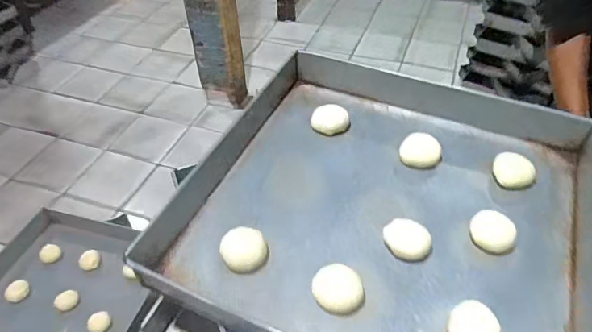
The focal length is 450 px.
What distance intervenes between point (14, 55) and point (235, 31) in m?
1.357

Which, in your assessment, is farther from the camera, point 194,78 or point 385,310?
point 194,78

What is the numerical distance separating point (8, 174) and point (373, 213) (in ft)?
6.545

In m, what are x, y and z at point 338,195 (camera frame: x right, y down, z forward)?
(0.057, 0.040, 0.608)

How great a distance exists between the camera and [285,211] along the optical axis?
0.588 m

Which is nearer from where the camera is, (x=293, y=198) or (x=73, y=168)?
(x=293, y=198)

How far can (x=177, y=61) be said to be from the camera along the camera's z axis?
2.753m

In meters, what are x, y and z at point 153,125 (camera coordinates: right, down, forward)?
(-0.777, -0.222, 2.449)

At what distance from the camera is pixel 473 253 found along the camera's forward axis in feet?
1.746

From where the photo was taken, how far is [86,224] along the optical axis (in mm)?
1256

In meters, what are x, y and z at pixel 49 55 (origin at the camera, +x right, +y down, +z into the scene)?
(-1.393, -0.627, 2.538)

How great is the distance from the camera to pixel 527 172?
0.594m

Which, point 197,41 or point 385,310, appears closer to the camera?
point 385,310

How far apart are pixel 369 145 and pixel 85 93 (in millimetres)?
2424

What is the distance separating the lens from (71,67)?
2584 mm

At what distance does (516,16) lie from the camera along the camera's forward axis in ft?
6.247

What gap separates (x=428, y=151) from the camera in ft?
2.076

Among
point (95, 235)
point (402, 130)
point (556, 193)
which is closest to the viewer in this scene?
point (556, 193)

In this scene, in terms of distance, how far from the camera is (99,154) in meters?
2.085

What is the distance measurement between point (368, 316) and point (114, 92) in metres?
2.557

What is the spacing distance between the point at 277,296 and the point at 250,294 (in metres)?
0.030

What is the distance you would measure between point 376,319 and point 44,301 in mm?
977

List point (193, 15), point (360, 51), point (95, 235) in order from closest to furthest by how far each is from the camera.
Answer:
point (95, 235) < point (193, 15) < point (360, 51)
